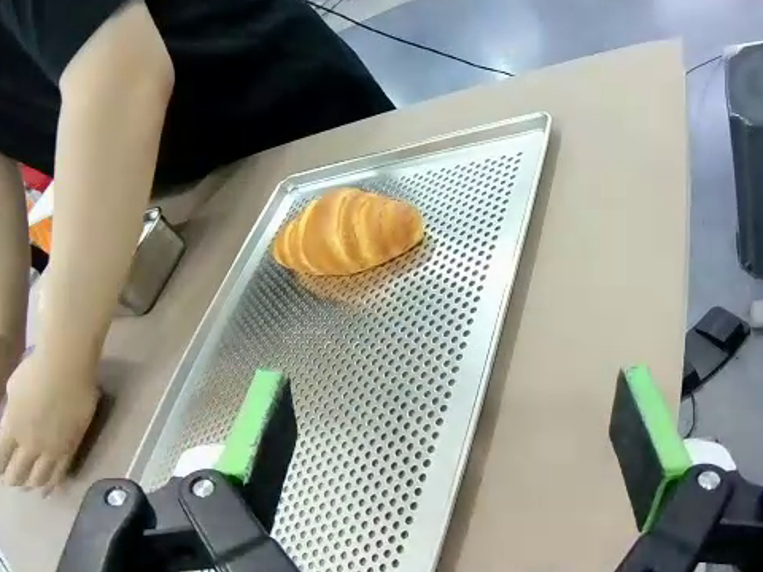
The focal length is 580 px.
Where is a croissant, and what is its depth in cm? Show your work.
Position in the image: (350, 229)
Edges: (332, 191), (359, 271)
Size in the image = sqrt((359 - 332)^2 + (271 - 191)^2) = 84 px
Real size ≈ 6.4 cm
Depth = focal length * real size / size in the image = 580 * 6.4 / 84 = 44.2 cm
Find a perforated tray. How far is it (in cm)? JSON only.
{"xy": [387, 348], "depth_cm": 36.2}
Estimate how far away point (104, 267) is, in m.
0.421
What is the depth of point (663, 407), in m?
0.111
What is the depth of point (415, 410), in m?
0.317
